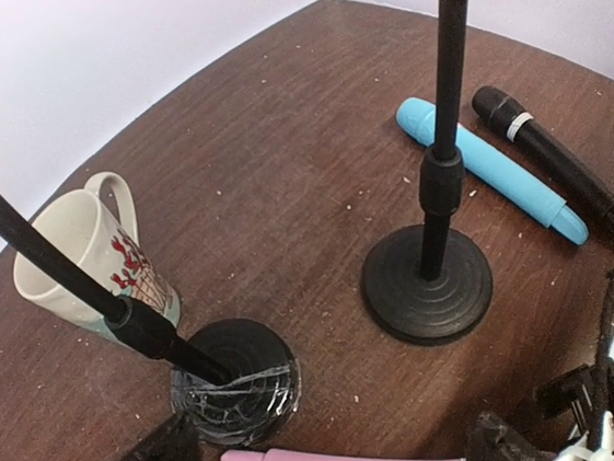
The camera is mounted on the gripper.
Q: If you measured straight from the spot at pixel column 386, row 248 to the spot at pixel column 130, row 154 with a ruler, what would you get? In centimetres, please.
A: 41.0 centimetres
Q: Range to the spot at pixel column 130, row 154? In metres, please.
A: 0.506 metres
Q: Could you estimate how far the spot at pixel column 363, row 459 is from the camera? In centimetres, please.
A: 21.0 centimetres
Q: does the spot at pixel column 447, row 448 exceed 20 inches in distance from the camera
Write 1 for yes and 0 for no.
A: 0
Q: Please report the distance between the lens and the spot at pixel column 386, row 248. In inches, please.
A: 12.0 inches
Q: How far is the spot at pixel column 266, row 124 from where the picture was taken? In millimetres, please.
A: 467 millimetres
